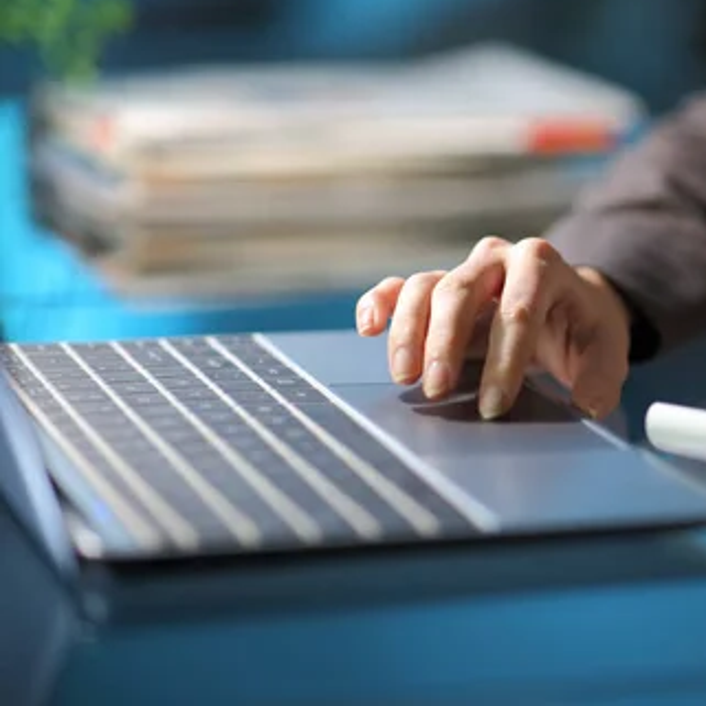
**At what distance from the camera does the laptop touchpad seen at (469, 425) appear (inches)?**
43.1

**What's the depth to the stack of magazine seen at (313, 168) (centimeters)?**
172.6

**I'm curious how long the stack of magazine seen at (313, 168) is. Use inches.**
12.7

